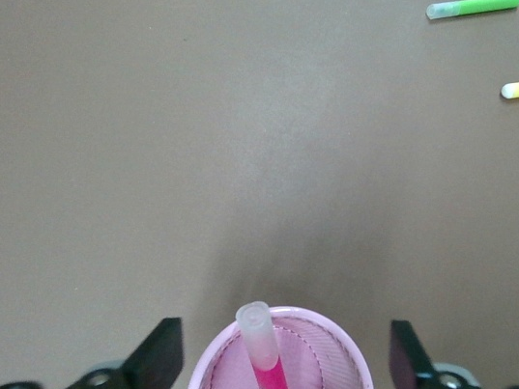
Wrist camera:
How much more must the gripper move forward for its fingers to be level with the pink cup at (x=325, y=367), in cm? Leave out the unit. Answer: 8.4
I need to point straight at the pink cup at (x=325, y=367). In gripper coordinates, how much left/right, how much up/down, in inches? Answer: 0.8 right, 2.2 down
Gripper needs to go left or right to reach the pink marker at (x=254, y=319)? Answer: left
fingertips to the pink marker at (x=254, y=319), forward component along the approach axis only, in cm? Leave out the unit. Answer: 0.9
